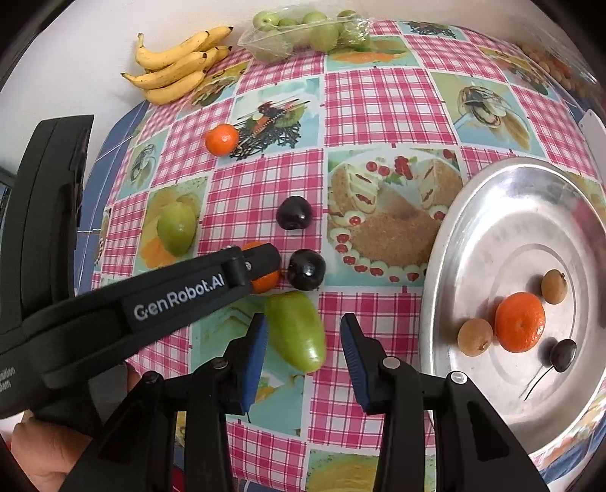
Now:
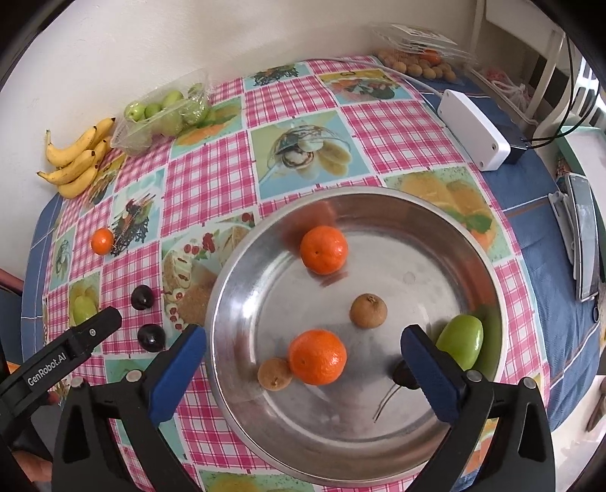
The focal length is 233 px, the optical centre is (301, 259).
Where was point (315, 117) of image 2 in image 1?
[491, 84]
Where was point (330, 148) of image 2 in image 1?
[512, 120]
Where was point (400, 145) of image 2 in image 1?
[561, 143]
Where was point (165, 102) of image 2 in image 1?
[307, 19]
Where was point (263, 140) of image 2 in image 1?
[446, 85]
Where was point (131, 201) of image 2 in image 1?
[268, 104]
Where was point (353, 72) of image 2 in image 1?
[506, 55]
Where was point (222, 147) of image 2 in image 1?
[399, 76]
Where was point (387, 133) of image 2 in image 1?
[551, 126]
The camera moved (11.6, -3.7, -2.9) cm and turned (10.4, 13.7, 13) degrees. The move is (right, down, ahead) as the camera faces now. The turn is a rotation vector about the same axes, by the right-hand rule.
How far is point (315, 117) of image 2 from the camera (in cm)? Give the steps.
Match in image 1: (491, 84)
Lens distortion: too large to triangulate
Estimated depth ≈ 25.3 cm
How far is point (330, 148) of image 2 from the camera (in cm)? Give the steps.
Match in image 1: (512, 120)
Lens distortion: too large to triangulate
Estimated depth ≈ 23.3 cm
